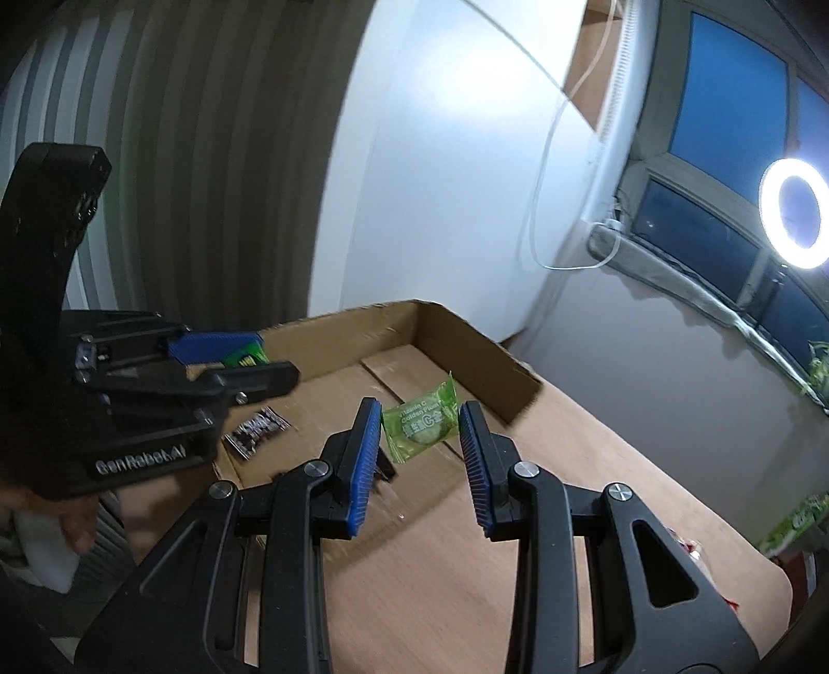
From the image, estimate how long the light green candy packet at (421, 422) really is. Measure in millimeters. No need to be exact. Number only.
32

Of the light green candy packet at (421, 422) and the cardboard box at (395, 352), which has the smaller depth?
light green candy packet

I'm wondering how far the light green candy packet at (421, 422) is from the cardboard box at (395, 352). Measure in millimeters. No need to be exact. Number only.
224

